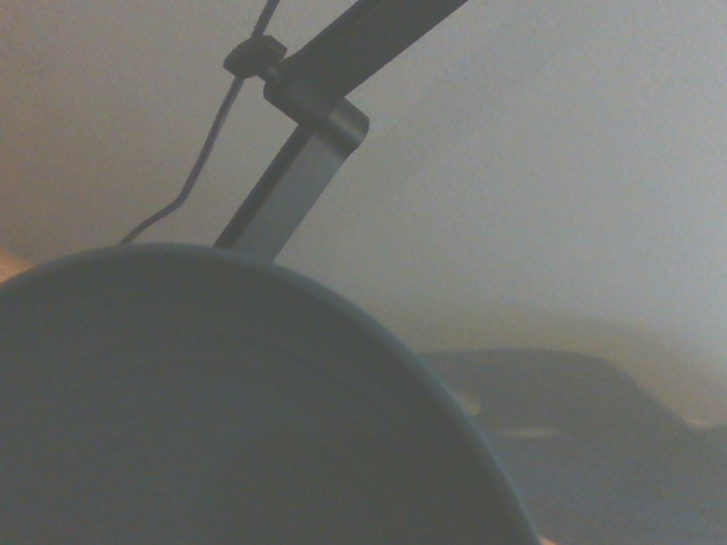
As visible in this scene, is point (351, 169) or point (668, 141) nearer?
point (668, 141)

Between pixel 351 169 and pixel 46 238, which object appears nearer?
pixel 351 169

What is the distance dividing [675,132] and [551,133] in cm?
8.6

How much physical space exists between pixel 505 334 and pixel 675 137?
0.342 metres

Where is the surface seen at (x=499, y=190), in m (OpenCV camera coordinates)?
(0.111, -0.067, 0.753)

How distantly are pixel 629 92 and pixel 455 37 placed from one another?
125mm

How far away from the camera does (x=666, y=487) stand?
1216mm

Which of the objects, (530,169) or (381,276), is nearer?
(530,169)

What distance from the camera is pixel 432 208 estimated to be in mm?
794

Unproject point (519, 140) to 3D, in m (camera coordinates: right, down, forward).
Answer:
(0.117, -0.099, 0.697)

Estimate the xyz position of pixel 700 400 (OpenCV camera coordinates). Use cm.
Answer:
(36.3, 13.8, 99.5)

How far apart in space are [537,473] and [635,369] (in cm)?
35.4

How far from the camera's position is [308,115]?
45.7 centimetres

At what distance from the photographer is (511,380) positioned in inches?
41.09

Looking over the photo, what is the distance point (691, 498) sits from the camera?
4.039 ft

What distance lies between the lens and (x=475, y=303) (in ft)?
3.003

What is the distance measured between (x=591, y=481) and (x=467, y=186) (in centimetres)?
65.1

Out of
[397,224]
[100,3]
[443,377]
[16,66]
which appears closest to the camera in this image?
[100,3]

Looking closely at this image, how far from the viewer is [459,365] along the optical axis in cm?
103.7

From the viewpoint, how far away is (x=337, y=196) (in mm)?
806

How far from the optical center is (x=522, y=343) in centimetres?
96.7

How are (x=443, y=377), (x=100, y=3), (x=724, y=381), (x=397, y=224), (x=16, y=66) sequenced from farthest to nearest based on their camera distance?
(x=443, y=377) > (x=724, y=381) > (x=397, y=224) > (x=16, y=66) > (x=100, y=3)
